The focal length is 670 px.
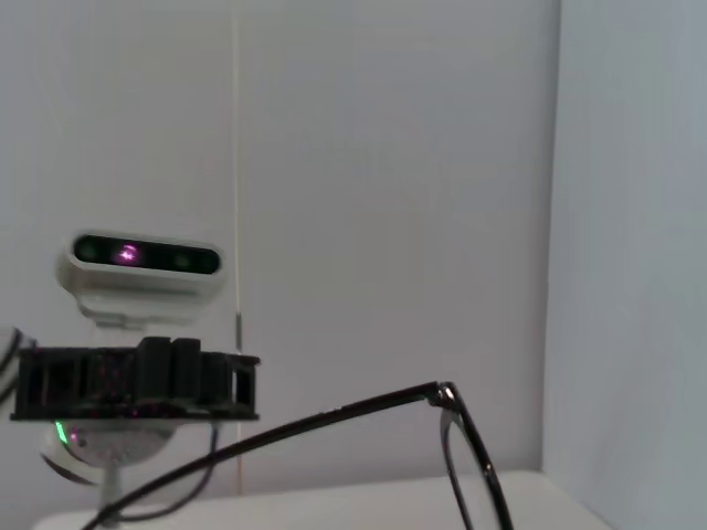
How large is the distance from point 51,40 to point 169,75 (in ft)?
0.396

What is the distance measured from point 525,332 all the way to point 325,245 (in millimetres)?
310

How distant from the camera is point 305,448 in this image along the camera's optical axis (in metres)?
0.855

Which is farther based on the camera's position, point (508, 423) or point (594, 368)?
point (508, 423)

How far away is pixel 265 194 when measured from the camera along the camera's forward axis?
31.24 inches

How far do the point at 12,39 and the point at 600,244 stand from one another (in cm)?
65.1

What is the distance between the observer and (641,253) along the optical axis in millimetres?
658

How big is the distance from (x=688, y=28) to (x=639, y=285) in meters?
0.239

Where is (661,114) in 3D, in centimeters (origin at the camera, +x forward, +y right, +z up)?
(63.4, 28.2, 14.3)

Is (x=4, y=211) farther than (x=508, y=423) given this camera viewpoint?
No

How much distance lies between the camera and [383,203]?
2.745 ft

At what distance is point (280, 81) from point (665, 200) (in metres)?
0.434

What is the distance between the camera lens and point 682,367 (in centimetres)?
60.3

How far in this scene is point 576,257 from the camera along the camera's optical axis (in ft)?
2.585

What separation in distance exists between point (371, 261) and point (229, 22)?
0.324 metres

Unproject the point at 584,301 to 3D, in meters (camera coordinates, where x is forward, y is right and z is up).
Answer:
(0.763, 0.254, -0.040)

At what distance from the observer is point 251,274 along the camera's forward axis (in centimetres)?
80.3

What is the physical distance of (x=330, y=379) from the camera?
853mm

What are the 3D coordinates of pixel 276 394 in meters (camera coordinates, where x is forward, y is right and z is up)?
(0.837, -0.105, -0.160)

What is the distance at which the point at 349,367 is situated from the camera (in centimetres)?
85.8
